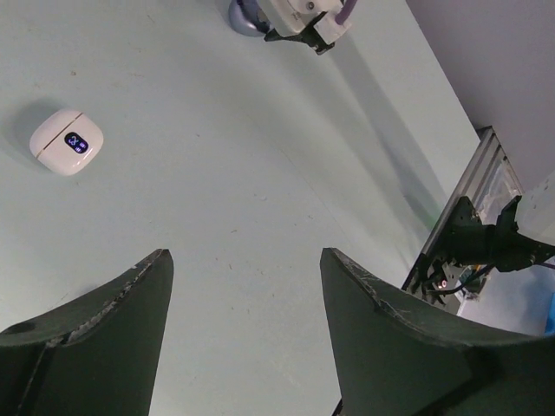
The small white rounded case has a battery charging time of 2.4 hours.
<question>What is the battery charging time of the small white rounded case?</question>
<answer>2.4 hours</answer>
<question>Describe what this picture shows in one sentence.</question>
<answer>Two dark gripper fingers reach over a pale tabletop that holds a small white rounded case with a dark display, with part of another robotic device at the top and more equipment beyond the table's edge on the right.</answer>
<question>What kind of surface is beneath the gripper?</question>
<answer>It is a plain, pale grey tabletop with a few small specks on it.</answer>
<question>Work out how far point (386,85) is from the camera's viewpoint. Tell me briefly.</question>
<answer>I'd say 0.602 metres.</answer>
